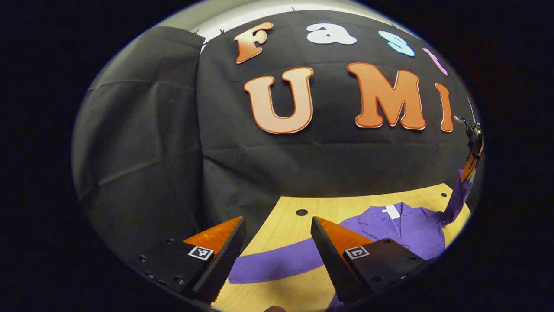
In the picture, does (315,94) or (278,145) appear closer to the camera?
(315,94)

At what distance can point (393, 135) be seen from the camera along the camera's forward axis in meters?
0.438

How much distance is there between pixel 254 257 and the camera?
1.070 ft

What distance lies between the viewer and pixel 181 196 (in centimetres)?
53.0

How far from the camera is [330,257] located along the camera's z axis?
74mm

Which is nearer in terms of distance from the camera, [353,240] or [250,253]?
[353,240]

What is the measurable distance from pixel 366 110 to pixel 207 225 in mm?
1043

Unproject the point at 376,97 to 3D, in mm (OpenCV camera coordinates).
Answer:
(403, -284, 394)

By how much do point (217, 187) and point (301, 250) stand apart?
1.954 ft

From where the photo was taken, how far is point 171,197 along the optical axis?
0.465 metres

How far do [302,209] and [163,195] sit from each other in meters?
0.632

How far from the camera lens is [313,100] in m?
0.504

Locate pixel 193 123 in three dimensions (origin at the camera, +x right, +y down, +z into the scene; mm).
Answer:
(-444, -222, 632)

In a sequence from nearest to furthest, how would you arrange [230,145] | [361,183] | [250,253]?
[250,253] → [361,183] → [230,145]

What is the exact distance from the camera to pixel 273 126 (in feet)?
1.977

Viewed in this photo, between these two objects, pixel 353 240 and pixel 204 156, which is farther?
pixel 204 156

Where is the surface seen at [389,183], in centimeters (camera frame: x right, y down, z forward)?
(60.0, 14.4, 53.8)

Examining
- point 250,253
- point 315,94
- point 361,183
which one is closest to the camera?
point 250,253

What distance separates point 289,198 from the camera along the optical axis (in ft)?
2.380

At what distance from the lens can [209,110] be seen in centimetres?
64.7

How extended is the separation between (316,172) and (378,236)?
0.433 metres

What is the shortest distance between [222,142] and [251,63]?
19.54 inches

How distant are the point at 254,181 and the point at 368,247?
2.337ft
